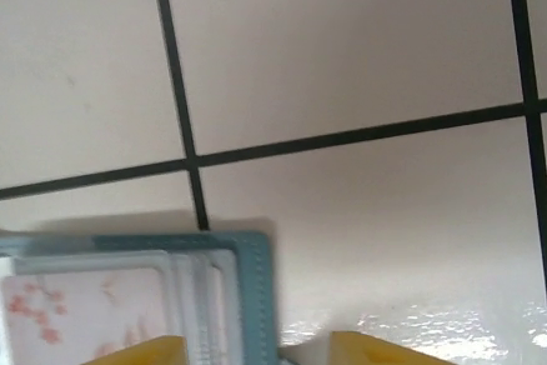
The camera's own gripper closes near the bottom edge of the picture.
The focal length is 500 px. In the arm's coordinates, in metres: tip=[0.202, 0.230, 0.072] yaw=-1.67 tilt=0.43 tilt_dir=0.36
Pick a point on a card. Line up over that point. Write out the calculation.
Card: pixel (80, 311)
Spot straight below the gripper: (295, 274)
Offset right in the image ≈ -0.073 m
Offset up in the image ≈ -0.014 m
Image right, in the arm's axes = (cos(yaw), sin(yaw)) = (cos(-1.67), sin(-1.67)) = (-0.099, -0.995)
Image up, in the arm's axes = (-sin(yaw), cos(yaw)) = (0.995, -0.099)
Move = offset right * image right + offset up * image up = -0.073 * (-0.099, -0.995) + (-0.014) * (0.995, -0.099) = (-0.007, 0.074) m
Goal = tip + move = (0.202, 0.230) + (-0.007, 0.074) = (0.195, 0.304) m
Distance to move = sqrt((-0.007)^2 + 0.074^2) = 0.074 m
Lined up before the move (within 0.02 m)? 0.074 >= 0.02, so no
